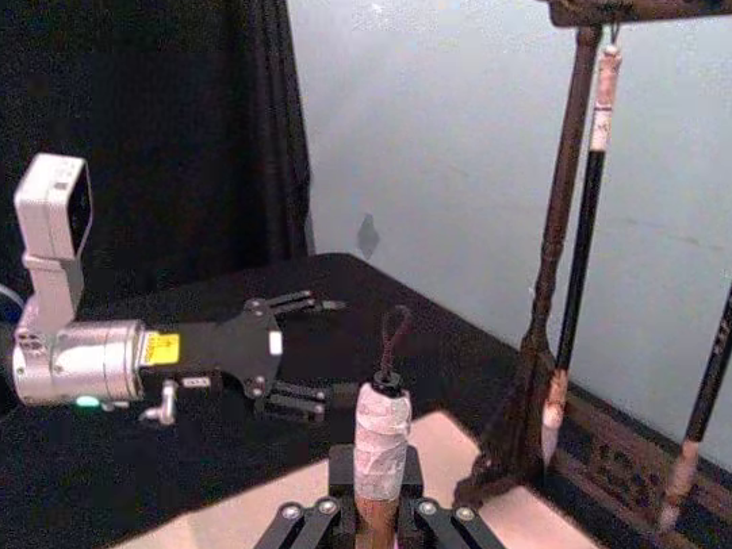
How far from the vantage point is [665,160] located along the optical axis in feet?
1.393

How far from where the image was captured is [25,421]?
0.518 metres

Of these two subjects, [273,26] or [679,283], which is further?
[273,26]

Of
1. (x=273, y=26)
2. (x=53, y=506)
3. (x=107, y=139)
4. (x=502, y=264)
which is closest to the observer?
(x=53, y=506)

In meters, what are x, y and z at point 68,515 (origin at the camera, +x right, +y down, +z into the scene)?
(-0.234, 0.190, 0.403)

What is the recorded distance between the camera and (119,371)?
0.342m

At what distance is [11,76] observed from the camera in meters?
0.716

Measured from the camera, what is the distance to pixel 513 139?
552mm

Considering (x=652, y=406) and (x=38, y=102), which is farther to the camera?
(x=38, y=102)

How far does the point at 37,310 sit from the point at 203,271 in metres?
0.642

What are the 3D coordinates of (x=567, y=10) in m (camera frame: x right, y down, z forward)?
(0.107, -0.140, 0.288)

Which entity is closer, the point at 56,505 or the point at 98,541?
the point at 98,541

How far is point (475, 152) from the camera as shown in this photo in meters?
0.604

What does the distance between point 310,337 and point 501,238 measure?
255 millimetres

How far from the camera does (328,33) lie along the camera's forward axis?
0.801 meters

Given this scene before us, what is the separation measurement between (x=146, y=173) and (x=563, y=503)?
0.753 metres

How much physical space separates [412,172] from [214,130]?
383 millimetres

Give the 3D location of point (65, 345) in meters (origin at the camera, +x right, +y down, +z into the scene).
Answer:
(-0.196, 0.046, 0.338)

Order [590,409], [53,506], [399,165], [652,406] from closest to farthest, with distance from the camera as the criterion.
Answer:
[590,409], [53,506], [652,406], [399,165]

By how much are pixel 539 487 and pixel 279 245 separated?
68.5 centimetres

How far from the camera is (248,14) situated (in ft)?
2.847

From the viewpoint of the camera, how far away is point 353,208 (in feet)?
2.838

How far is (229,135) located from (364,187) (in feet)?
0.892
